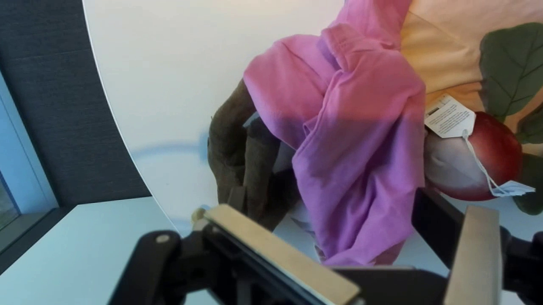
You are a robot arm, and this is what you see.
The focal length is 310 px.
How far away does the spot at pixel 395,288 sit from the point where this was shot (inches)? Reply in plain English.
In camera coordinates, the spot at pixel 395,288 has a depth of 3.4 inches.
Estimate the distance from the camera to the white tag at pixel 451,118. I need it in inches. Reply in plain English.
The white tag at pixel 451,118 sits 10.5 inches from the camera.
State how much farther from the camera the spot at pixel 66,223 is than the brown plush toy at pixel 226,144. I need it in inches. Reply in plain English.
The offset in depth of the spot at pixel 66,223 relative to the brown plush toy at pixel 226,144 is 42.4 inches.
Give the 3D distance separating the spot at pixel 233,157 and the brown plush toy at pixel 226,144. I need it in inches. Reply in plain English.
The distance from the spot at pixel 233,157 to the brown plush toy at pixel 226,144 is 0.5 inches.
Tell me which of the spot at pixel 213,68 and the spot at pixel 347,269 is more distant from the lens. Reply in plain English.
Ranking the spot at pixel 213,68 and the spot at pixel 347,269 by depth, the farther comes out as the spot at pixel 213,68.
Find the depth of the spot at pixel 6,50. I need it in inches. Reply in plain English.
The range from the camera to the spot at pixel 6,50 is 48.7 inches.
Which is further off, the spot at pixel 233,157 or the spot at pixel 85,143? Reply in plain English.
Between the spot at pixel 85,143 and the spot at pixel 233,157, the one that lies farther from the camera is the spot at pixel 85,143.
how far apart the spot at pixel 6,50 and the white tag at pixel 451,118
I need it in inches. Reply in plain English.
As the crow flies, the spot at pixel 6,50 to the white tag at pixel 451,118 is 62.8 inches.
